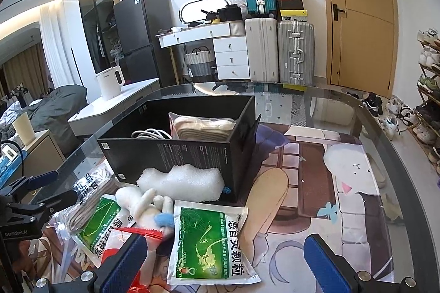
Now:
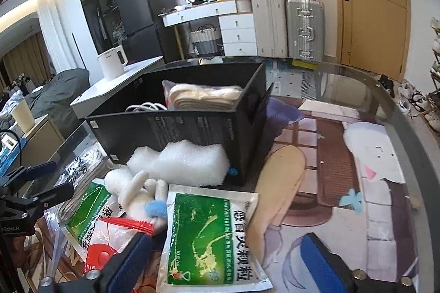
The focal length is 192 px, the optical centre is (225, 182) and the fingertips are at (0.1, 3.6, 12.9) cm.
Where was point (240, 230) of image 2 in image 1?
[233, 235]
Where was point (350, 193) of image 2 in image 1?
[326, 206]
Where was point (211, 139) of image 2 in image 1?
[210, 163]
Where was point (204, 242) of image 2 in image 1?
[205, 245]
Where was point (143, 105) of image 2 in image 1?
[147, 130]
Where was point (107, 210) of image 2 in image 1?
[117, 222]
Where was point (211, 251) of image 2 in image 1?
[211, 251]
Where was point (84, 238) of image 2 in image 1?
[96, 245]
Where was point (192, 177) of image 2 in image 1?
[194, 194]
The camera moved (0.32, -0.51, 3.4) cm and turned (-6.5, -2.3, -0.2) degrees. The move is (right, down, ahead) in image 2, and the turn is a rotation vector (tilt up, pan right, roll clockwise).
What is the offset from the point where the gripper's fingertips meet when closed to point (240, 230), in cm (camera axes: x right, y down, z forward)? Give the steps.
Same point in image 1: (233, 235)
Lens distortion: too large to triangulate
Estimated depth ≈ 12.3 cm
Right of the camera = (x − centre x) × depth / focal length = (240 − 225) × 12.3 / 192 = 1.0 cm
Down from the camera = (y − centre y) × depth / focal length = (230 − 182) × 12.3 / 192 = 3.1 cm
From the fingertips = (right, down, depth) − fingertips = (1.0, 3.1, 12.3) − (0.1, 3.6, 12.9) = (0.9, -0.5, -0.6) cm
Is that point where the fingertips would close? yes
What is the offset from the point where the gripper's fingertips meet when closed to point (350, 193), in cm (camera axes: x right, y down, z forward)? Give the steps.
Same point in image 1: (326, 206)
Lens distortion: too large to triangulate
Estimated depth ≈ 14.6 cm
Right of the camera ≈ 11.2 cm
Down from the camera ≈ 1.0 cm
From the fingertips = (right, down, depth) − fingertips = (11.2, 1.0, 14.6) − (0.1, 3.6, 12.9) = (11.1, -2.6, 1.7) cm
Is that point where the fingertips would close? no
